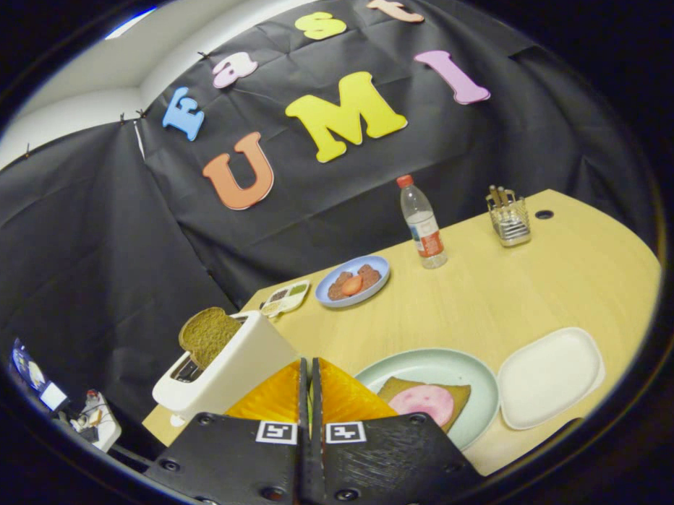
Question: Straight-line distance, the counter at (502,295) to the blue plate at (374,269)?
Answer: 34.1 centimetres

Question: Along the viewing direction, how far away is the counter at (502,295)?
Answer: 31.8 centimetres

Question: Judging from the image, how far is the white toaster at (231,372) from the pale green plate at (466,368)?
Answer: 27.9 centimetres

